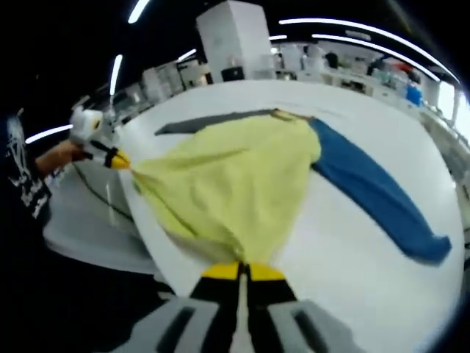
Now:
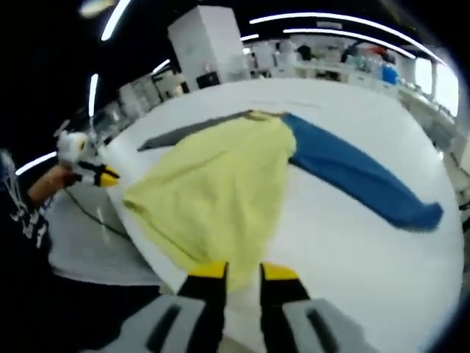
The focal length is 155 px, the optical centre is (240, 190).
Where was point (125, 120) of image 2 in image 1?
[145, 102]
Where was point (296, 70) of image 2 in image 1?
[322, 76]
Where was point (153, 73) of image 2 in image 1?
[178, 60]
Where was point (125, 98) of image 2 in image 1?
[147, 82]
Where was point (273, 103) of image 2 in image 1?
[299, 105]
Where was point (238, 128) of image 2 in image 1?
[262, 125]
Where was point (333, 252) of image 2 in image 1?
[344, 266]
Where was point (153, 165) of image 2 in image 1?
[170, 151]
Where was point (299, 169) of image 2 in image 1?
[320, 176]
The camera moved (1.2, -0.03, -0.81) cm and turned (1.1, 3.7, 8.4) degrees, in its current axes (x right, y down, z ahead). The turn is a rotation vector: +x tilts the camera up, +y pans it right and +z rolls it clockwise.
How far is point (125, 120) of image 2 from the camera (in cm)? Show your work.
Match in image 1: (145, 102)
Lens distortion: too large to triangulate
Depth by eye ≈ 387.1 cm
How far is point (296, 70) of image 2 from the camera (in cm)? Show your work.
Match in image 1: (322, 76)
Lens distortion: too large to triangulate
Depth by eye ≈ 173.3 cm
